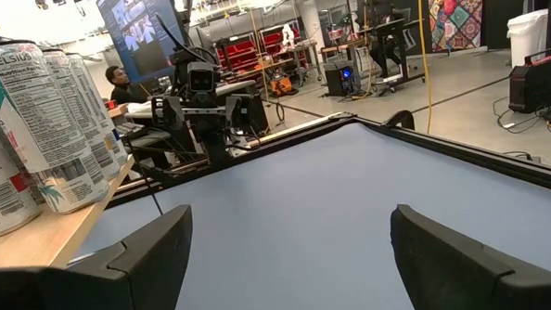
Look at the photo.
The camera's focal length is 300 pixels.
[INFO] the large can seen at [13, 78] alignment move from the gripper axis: left by 219 mm, then up by 39 mm
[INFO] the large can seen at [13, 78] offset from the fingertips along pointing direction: 161 mm
